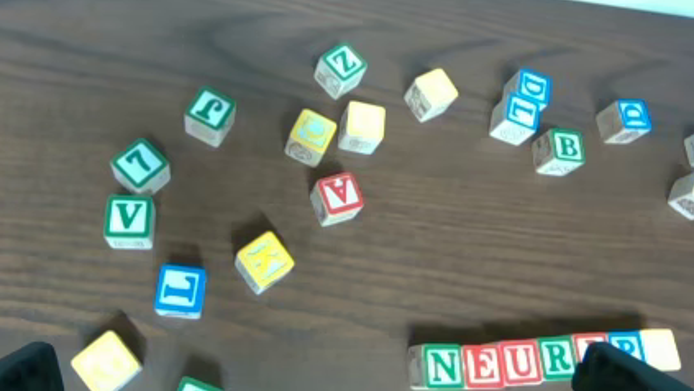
Input: For the point at <365, 266> and the point at <173, 354>, whose distance to the camera is larger?
a: the point at <365, 266>
b: the point at <173, 354>
Output: a
Input: Check whether the distance from the camera to the point at <132, 342> is below 20 cm.
a: Yes
b: No
Output: b
Input: Given the point at <458, 316> and the point at <161, 386>, return the one closer to the camera.
a: the point at <161, 386>
b: the point at <458, 316>
Output: a
Input: Range to the point at <273, 281>?
a: 20.8 cm
b: 126.2 cm
c: 69.2 cm
d: 38.0 cm
Output: d
